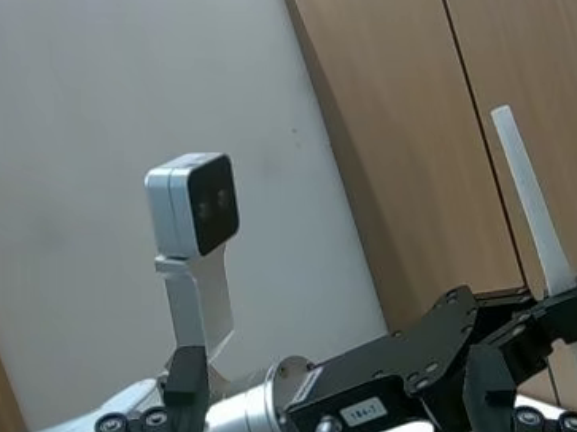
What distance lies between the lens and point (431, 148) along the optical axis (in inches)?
29.52

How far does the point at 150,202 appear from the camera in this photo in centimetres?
28.2

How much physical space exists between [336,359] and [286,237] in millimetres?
664

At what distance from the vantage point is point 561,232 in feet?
1.941

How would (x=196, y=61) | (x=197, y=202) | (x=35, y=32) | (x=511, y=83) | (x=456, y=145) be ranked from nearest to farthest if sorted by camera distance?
(x=197, y=202) → (x=511, y=83) → (x=456, y=145) → (x=35, y=32) → (x=196, y=61)

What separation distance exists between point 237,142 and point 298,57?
166 mm

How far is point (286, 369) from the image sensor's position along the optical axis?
1.022 ft

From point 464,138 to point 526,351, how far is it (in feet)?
1.562

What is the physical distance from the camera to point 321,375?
0.304 metres

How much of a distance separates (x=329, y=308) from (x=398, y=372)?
29.16 inches

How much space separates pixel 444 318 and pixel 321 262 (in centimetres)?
71.4

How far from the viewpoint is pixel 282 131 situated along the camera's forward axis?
0.970m

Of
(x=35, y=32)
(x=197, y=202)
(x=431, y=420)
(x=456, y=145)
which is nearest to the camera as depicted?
(x=431, y=420)

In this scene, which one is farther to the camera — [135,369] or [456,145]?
[135,369]

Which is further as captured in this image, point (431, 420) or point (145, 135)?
point (145, 135)

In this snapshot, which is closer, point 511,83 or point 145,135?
point 511,83

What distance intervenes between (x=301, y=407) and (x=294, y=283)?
0.687 meters

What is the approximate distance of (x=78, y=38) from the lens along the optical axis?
2.856 feet

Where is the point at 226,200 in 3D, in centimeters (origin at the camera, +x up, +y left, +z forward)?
(0.7, 3.0, 30.2)

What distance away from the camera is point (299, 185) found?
980 millimetres

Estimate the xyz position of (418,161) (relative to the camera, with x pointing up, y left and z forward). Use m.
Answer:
(0.069, -0.164, 0.784)

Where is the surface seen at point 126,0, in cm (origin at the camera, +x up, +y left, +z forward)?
(30.5, 22.9, 89.2)

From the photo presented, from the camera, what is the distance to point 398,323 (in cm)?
98.3
